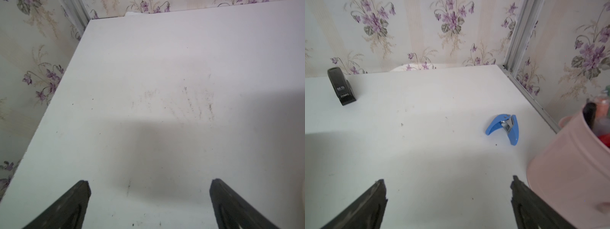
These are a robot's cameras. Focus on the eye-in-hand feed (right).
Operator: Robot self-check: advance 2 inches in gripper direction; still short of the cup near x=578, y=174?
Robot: No.
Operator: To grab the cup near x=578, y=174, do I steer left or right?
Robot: Right.
